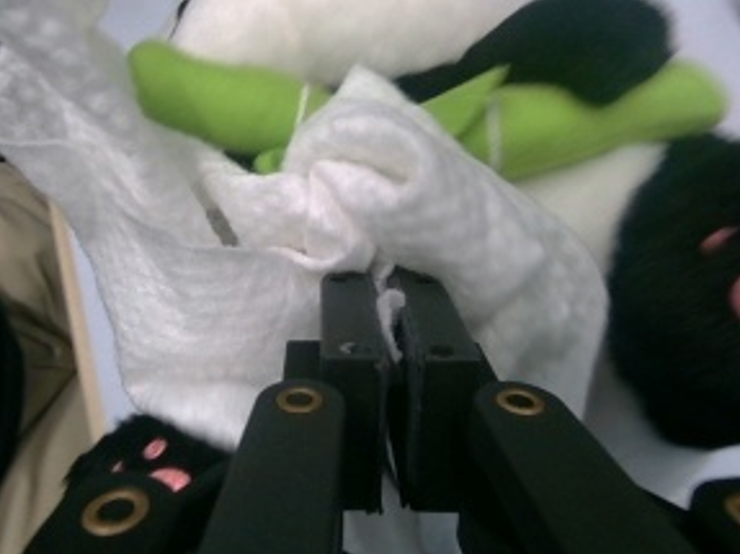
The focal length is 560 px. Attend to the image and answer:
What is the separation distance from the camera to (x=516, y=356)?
104mm

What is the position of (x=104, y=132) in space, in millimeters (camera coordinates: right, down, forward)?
(-48, -26, 96)

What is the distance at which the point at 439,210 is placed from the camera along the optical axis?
9.5 cm

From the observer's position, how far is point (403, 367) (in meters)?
0.085

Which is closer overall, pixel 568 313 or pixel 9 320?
pixel 568 313

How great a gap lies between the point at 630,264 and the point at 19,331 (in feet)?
1.157

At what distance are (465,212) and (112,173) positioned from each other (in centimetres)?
6.5

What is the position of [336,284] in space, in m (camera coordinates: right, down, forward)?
(-0.006, 0.001, 0.098)

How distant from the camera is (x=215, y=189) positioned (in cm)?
11.2

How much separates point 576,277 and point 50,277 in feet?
1.127

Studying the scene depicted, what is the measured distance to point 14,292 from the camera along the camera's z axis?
1.107 feet

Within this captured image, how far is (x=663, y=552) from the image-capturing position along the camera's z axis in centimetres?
5.0

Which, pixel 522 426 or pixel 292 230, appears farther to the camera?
pixel 292 230

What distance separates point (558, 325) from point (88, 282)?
0.192 meters

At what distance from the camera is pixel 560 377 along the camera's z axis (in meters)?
0.107

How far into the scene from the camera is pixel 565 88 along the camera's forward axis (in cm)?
13.3

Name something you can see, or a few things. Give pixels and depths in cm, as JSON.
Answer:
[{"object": "paper towel", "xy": [418, 202], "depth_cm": 9.4}]

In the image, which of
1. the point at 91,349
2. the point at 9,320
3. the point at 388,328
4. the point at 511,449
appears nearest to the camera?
the point at 511,449
